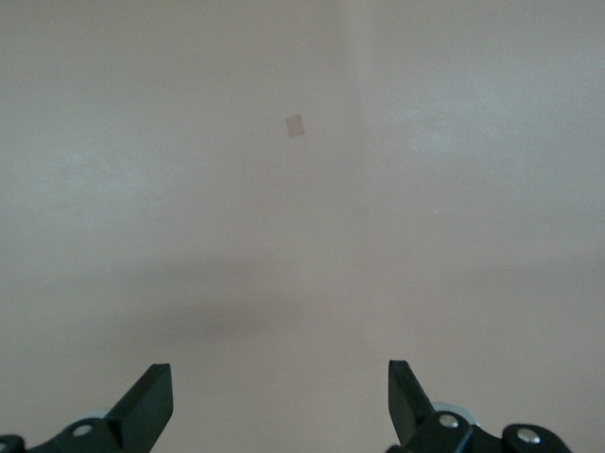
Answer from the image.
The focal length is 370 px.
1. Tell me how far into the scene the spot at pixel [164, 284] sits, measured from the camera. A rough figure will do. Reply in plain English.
The spot at pixel [164, 284] sits about 57 cm away.
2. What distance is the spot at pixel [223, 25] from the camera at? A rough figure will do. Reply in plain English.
Roughly 52 cm.
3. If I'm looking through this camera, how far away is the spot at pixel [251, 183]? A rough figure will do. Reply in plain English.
55 cm, roughly.
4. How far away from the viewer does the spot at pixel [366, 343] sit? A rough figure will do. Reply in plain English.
Roughly 57 cm from the viewpoint.
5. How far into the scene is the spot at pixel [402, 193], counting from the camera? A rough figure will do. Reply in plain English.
The spot at pixel [402, 193] sits about 54 cm away.
